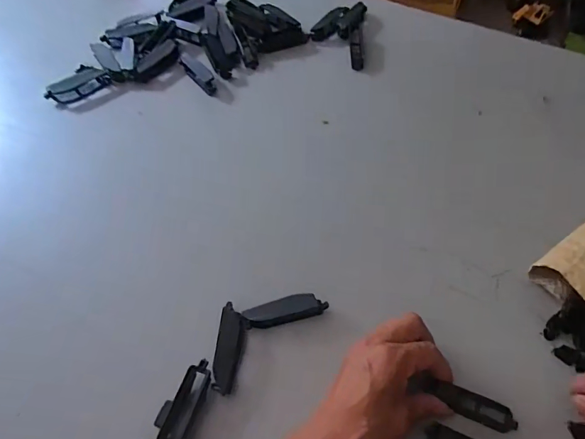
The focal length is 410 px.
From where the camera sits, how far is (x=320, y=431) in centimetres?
27.6

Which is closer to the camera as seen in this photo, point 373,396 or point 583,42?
point 373,396

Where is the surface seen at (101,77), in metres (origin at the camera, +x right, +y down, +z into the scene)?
(-0.233, -0.175, 0.548)

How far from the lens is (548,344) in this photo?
32.6 cm

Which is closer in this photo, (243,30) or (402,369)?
(402,369)

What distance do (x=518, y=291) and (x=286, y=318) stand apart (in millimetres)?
217

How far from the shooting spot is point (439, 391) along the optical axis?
0.31 m

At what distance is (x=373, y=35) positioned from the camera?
56.2cm

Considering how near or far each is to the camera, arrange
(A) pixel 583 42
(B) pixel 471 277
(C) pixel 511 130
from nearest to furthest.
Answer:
(B) pixel 471 277, (C) pixel 511 130, (A) pixel 583 42

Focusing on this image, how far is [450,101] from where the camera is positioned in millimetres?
485

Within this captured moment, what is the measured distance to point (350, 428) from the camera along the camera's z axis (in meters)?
0.27

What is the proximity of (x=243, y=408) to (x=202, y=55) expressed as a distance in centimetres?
43.2

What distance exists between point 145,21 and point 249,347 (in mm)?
468

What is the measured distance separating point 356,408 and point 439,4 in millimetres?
1547

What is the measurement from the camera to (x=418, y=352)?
11.23 inches

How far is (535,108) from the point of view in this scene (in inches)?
18.78

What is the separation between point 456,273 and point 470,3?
158.1cm

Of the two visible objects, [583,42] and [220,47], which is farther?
[583,42]

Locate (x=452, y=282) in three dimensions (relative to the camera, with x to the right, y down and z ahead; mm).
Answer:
(157, 62, 380)

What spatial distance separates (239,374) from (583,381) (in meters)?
0.27

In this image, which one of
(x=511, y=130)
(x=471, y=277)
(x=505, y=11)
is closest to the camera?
(x=471, y=277)

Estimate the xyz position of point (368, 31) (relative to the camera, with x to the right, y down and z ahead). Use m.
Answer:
(0.107, -0.257, 0.568)

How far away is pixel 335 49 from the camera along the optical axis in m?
0.56
